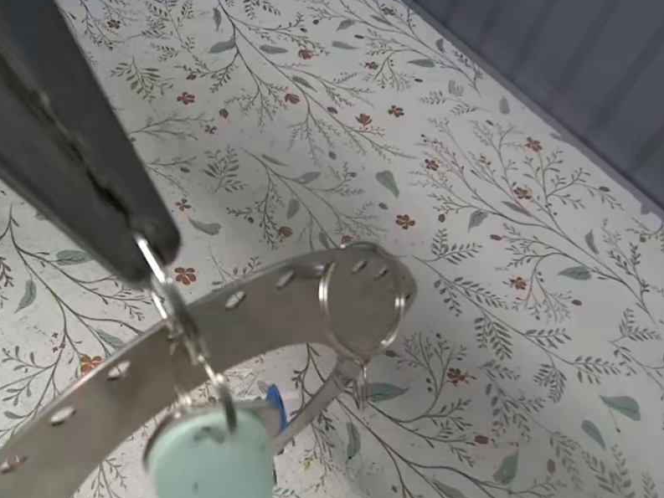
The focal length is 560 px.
> Point (422,259) vs point (40,400): how much deeper into the scene is the first? Reply in plain English.
It's 0.149 m deeper.
> Point (557,182) vs point (52,346): how much deeper into the scene is the first? Reply in plain English.
It's 0.226 m deeper.
> Point (187,89) vs point (273,243): how much deeper into the scene is the first? Reply in plain English.
It's 0.091 m deeper.
